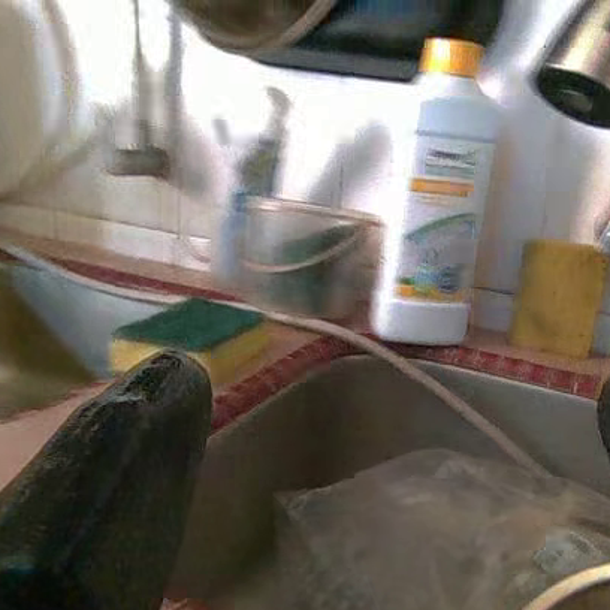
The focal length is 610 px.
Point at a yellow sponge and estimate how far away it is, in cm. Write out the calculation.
Location: (223, 337)
Endpoints: (119, 330), (263, 349)
Size in the image = sqrt((263 - 119)**2 + (349 - 330)**2) = 145 px
Physical size ~ 9.4 cm
Distance from the camera = focal length * physical size / size in the image = 610 * 9.4 / 145 = 39.5 cm
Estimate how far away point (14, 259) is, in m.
0.656
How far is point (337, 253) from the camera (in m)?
0.474
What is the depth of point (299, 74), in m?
0.552
